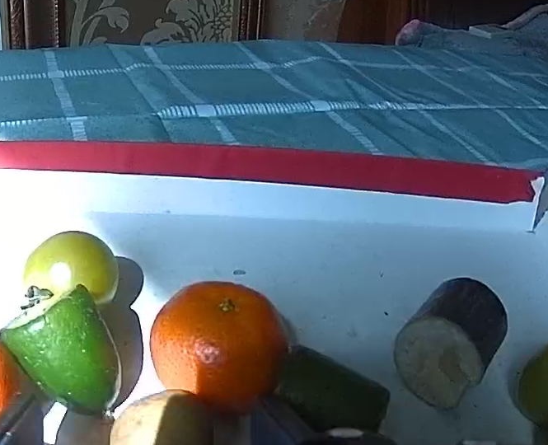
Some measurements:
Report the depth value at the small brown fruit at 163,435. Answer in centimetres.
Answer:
15.7 cm
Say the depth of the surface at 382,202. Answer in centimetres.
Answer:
30.5 cm
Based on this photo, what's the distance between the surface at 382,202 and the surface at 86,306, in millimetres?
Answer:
172 mm
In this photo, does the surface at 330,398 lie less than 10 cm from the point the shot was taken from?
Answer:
no
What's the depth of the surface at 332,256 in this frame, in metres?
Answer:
0.280 m
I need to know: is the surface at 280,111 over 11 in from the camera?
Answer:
yes
